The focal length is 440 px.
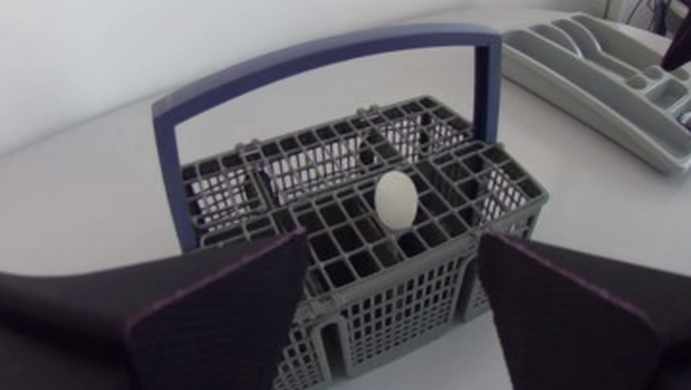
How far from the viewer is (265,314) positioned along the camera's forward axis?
0.088 m

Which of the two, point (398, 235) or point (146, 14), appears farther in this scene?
point (146, 14)

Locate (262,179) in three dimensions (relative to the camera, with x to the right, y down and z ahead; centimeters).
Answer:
(-5.6, -0.9, 28.6)

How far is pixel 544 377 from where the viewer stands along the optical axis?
0.224 feet

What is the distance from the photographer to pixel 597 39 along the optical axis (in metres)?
0.675

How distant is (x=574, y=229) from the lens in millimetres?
388

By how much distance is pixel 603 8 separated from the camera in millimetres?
841

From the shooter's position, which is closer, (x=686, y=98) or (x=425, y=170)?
(x=425, y=170)

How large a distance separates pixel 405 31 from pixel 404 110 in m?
0.129

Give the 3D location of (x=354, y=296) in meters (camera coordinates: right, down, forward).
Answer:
(0.004, 0.053, 0.223)

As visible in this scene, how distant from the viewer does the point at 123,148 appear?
0.522 m

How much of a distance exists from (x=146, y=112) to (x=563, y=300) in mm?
635

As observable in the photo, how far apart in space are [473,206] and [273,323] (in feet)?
0.626

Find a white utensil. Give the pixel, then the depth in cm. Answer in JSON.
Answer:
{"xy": [396, 195], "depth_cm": 23.9}

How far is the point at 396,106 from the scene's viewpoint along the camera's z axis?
1.133 feet

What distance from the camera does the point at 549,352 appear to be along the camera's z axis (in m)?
0.067

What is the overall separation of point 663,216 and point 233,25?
2.178 ft

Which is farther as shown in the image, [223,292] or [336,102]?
[336,102]
